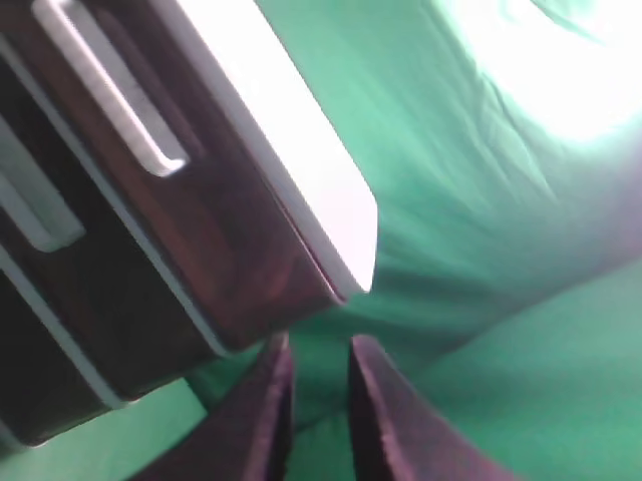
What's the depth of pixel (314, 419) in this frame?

54.7 centimetres.

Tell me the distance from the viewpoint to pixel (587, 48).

53.2 centimetres.

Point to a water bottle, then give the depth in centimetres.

Not in frame.

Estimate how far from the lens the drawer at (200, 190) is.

28.8 centimetres.

